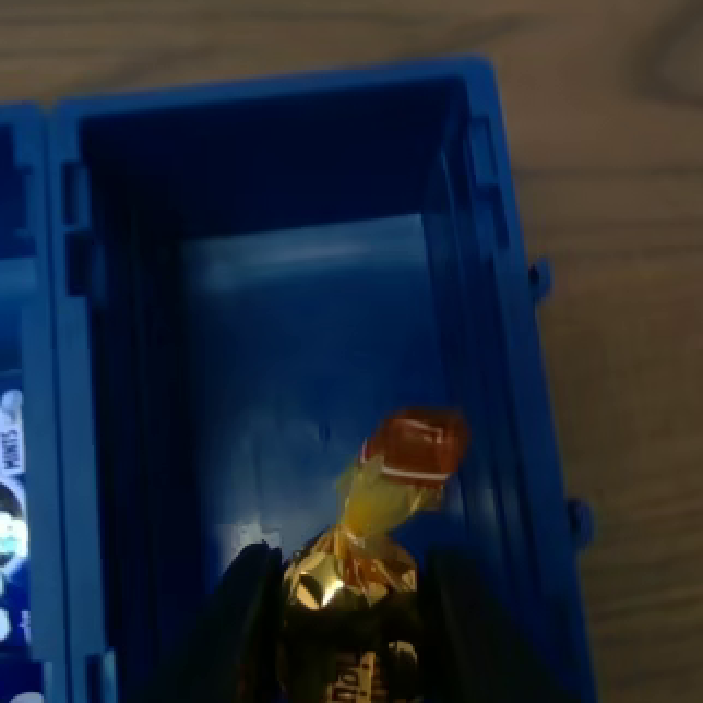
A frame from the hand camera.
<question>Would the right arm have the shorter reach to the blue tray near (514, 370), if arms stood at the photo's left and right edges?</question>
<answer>Yes</answer>
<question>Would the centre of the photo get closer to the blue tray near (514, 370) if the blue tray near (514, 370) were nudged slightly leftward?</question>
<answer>Yes</answer>
